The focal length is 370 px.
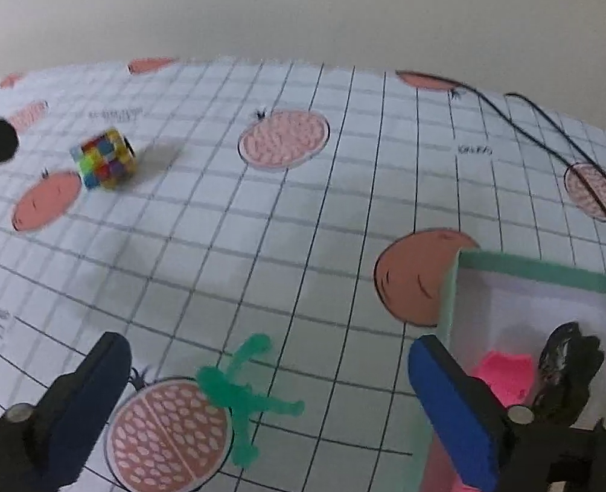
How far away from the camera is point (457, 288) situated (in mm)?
185

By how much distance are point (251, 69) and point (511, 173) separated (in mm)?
259

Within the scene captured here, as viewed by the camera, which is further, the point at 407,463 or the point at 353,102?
the point at 353,102

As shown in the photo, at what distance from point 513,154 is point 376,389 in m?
0.204

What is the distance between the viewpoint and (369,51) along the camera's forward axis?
0.339 m

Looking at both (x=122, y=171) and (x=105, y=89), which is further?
(x=105, y=89)

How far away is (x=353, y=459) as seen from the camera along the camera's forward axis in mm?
146

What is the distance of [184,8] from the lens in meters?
0.344

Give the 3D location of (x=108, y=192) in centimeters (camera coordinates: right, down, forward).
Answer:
(-14.8, -4.0, 25.3)

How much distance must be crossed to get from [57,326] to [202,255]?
0.105 metres

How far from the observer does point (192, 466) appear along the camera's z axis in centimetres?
14.6

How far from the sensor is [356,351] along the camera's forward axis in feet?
0.580

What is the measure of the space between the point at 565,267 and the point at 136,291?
0.243 meters

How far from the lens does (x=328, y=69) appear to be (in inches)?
12.83

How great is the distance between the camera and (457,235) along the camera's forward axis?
21.1 centimetres

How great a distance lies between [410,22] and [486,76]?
96 millimetres

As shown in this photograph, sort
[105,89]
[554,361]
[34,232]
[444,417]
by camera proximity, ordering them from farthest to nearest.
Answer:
[105,89] > [34,232] > [554,361] > [444,417]

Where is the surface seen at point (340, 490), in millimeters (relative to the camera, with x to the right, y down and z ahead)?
(19, 108, 138)

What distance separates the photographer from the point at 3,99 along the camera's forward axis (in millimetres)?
374

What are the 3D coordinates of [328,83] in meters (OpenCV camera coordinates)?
(0.025, -0.146, 0.312)

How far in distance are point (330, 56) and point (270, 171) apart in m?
0.186

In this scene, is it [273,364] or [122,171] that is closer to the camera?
[273,364]

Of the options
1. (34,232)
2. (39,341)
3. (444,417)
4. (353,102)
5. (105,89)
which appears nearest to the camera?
(444,417)
